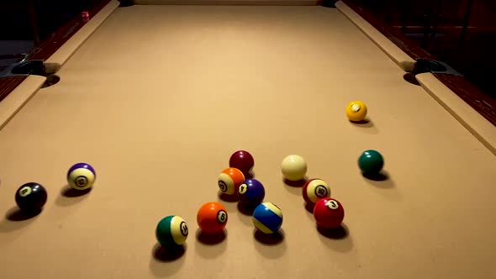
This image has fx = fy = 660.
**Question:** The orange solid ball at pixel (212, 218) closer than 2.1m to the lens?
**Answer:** Yes.

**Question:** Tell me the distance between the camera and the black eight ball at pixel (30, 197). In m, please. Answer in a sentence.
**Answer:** I'd estimate 1.22m.

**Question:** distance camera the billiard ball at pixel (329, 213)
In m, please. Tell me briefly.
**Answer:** 1.17m from the camera.

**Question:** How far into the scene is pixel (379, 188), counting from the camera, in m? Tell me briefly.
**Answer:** Around 1.32m.

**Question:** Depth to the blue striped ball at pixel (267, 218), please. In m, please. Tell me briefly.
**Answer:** Approximately 1.16m.

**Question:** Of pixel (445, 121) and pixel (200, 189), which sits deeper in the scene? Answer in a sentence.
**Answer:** The farther one is pixel (445, 121).

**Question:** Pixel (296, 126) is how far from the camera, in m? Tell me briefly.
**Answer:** Maybe 1.59m.

